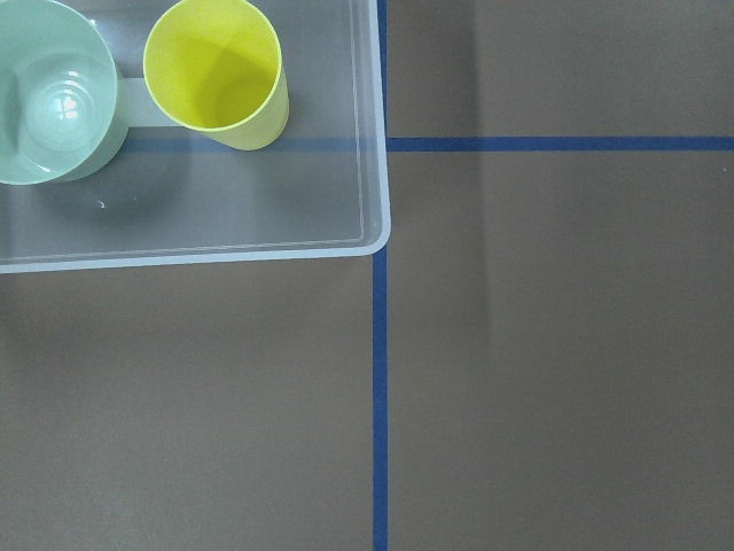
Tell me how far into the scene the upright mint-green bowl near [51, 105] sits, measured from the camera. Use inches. About 15 inches.
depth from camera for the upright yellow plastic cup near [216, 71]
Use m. About 0.35 metres.
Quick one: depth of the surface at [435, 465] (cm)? About 37 centimetres.
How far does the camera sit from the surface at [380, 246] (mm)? About 271 millimetres.
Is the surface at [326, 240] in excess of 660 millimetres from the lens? No.
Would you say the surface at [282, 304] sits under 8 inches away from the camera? No.
